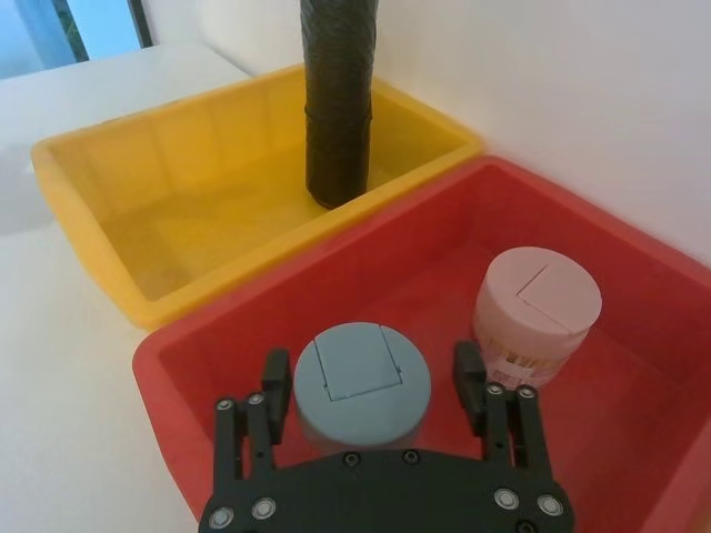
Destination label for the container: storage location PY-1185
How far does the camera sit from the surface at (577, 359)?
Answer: around 249 millimeters
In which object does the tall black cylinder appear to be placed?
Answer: The tall black cylinder appears to be in the yellow bin.
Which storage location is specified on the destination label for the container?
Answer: PY-1185
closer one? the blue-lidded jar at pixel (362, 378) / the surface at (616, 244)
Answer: the blue-lidded jar at pixel (362, 378)
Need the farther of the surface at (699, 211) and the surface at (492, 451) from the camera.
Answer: the surface at (699, 211)
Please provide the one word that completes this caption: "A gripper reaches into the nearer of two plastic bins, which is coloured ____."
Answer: Red
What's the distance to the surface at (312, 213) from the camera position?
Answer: around 343 millimeters
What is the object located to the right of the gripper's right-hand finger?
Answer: It is a small container with a pink lid.
